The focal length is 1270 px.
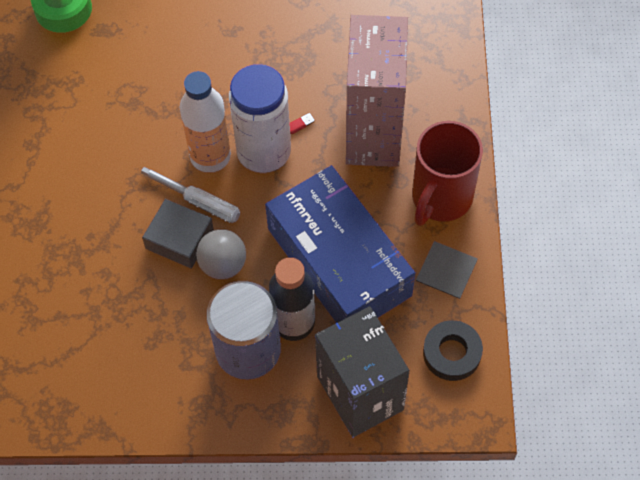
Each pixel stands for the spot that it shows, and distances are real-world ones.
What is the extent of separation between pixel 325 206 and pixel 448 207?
0.479ft

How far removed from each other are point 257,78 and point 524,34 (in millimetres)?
1085

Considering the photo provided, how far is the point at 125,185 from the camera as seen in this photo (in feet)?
5.026

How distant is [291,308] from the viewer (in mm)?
1356

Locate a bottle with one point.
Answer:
(204, 123)

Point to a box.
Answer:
[376, 89]

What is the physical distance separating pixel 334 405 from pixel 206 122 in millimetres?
350

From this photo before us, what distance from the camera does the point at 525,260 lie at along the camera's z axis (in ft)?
7.154

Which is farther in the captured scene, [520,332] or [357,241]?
[520,332]

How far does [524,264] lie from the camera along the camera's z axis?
217.7 cm

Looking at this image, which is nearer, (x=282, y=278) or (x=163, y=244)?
(x=282, y=278)

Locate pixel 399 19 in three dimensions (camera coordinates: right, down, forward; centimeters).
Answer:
(8.9, -24.7, 142.4)

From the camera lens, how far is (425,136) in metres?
1.444

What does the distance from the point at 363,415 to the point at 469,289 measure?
221mm

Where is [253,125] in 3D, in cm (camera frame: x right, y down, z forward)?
(-7.5, -12.9, 143.5)

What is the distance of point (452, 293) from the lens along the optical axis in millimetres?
1459

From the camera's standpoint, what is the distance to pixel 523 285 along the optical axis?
2160 mm

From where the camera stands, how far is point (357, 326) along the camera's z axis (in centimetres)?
131.0
